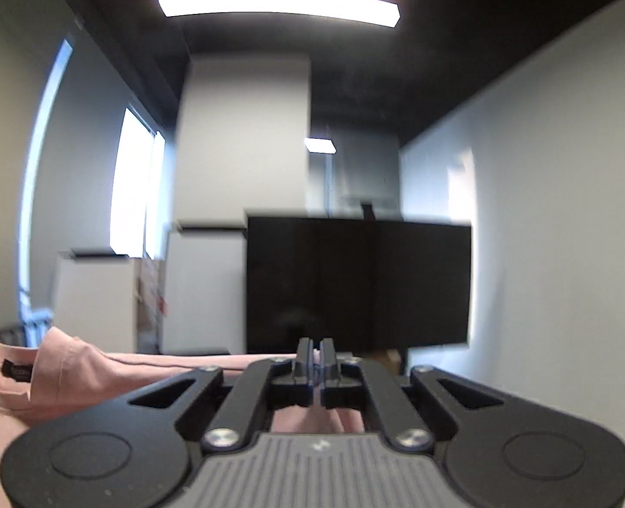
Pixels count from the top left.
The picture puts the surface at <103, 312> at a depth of one hundred sixty-five centimetres.
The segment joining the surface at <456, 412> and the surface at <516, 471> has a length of two centimetres.
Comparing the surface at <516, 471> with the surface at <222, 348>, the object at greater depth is the surface at <222, 348>.
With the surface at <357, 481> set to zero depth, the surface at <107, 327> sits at one hundred fifty-eight centimetres.
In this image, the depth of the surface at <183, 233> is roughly one hundred eighty centimetres.
